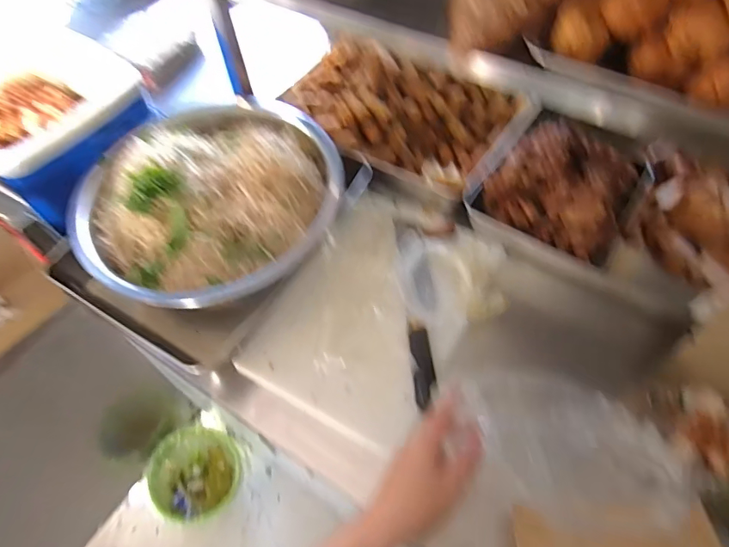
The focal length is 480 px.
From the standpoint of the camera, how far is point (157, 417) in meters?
1.16

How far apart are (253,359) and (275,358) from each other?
1.21 inches

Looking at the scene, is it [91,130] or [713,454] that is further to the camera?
[91,130]

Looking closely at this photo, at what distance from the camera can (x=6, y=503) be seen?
883 mm

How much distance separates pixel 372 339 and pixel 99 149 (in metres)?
0.50

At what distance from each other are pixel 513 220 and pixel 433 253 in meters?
0.14

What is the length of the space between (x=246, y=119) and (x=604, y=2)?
514mm

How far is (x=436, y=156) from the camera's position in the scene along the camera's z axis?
33.30 inches

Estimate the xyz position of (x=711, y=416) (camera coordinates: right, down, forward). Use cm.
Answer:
(38.8, 16.0, 53.6)

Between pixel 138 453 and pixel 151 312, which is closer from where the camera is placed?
pixel 151 312

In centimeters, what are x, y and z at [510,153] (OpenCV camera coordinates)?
(22.5, -18.5, 74.0)

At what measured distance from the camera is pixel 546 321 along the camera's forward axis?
2.320ft

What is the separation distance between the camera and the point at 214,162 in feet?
2.20

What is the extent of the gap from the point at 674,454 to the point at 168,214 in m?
0.65

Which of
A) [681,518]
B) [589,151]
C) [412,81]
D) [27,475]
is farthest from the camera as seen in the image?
[27,475]

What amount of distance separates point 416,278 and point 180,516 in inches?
31.98

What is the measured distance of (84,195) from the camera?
670mm

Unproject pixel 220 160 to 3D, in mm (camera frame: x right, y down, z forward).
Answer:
(-204, -160, 682)

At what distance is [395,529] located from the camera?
0.38m

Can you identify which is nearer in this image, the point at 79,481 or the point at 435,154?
the point at 435,154

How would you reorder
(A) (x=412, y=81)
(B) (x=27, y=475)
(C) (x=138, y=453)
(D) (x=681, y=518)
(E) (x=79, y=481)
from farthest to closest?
1. (C) (x=138, y=453)
2. (E) (x=79, y=481)
3. (B) (x=27, y=475)
4. (A) (x=412, y=81)
5. (D) (x=681, y=518)

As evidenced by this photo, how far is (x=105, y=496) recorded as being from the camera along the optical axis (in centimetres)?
106.0

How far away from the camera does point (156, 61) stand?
1.04 meters
